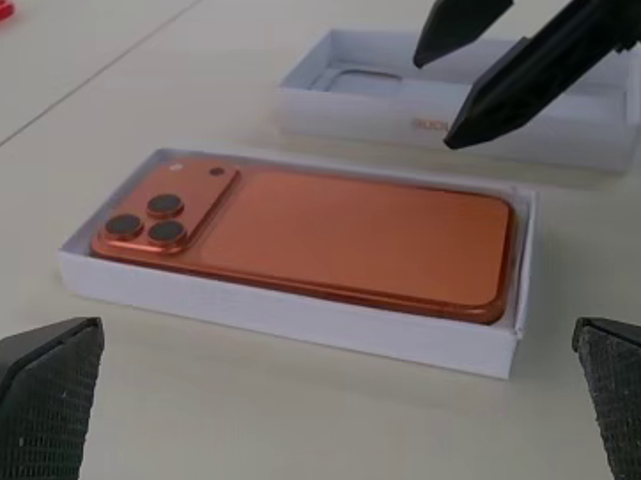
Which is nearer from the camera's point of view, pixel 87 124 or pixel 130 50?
pixel 87 124

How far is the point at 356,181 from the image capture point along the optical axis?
296 mm

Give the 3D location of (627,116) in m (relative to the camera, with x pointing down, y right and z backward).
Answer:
(-0.063, 0.158, -0.372)

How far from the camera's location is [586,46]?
269 millimetres

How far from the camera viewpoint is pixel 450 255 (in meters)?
0.25

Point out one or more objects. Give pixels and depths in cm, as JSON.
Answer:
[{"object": "white box", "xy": [291, 310], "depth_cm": 23.9}]

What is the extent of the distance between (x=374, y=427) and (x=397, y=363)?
29mm

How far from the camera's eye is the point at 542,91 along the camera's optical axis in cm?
28.3

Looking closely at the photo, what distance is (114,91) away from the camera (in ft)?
1.42

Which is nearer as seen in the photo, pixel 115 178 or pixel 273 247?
pixel 273 247

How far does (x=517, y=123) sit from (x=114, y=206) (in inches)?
6.76

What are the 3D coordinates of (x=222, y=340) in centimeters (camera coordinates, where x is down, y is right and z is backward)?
(3.6, -3.5, -24.7)

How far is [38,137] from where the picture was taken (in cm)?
38.2

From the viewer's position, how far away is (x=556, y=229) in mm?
299

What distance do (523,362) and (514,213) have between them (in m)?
0.07

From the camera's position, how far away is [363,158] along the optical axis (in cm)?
35.5

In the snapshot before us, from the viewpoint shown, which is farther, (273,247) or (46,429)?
(273,247)

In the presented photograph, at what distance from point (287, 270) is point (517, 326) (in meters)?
0.08
